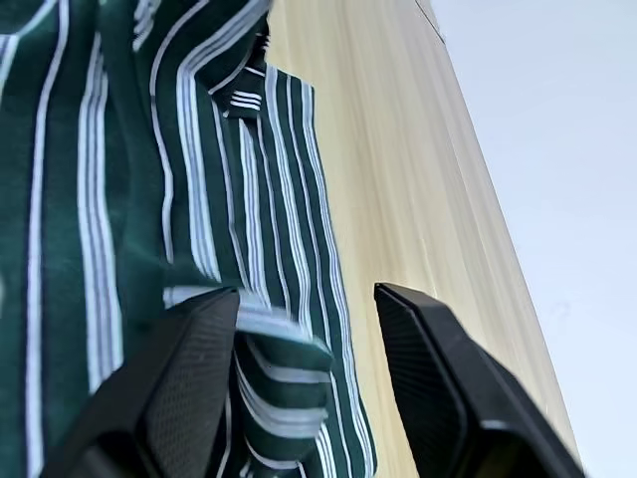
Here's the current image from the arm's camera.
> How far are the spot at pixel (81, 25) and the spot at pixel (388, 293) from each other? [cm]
16.3 cm.
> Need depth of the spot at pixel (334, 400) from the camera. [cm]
18.1 cm.
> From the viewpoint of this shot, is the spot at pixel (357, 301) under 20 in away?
Yes.
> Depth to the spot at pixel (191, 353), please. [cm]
6.7 cm.
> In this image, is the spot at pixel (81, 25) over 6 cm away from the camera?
Yes.
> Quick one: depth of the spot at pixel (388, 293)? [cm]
8.8 cm.
